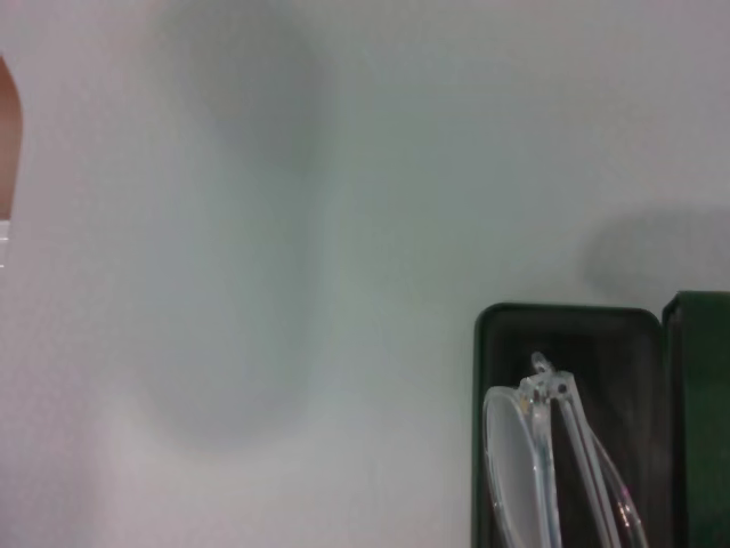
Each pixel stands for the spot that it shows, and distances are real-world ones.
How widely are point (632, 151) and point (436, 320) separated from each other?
0.328ft

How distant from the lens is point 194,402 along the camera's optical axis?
26.0cm

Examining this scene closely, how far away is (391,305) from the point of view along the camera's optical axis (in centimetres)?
26.3

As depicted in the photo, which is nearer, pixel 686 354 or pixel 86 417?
pixel 686 354

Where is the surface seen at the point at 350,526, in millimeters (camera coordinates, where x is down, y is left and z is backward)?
(92, 8, -253)

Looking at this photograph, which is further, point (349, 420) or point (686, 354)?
point (349, 420)

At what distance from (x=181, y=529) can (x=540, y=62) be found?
0.223 m

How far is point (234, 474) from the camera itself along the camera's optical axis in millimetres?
256

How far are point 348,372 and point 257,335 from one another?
38mm

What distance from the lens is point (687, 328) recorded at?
0.185 meters

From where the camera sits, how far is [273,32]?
0.915 ft

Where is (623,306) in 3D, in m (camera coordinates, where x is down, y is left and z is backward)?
(0.012, -0.094, -0.260)

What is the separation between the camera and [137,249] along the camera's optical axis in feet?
0.880

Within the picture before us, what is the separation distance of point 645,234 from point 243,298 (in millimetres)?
155

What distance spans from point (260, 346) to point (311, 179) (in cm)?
6.8

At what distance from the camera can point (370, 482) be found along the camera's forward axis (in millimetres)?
255

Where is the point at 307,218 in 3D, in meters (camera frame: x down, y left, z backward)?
(-0.022, 0.026, -0.269)

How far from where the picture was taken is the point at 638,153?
26.8 centimetres

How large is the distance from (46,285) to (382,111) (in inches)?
5.76

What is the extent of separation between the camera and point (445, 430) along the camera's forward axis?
0.257 meters
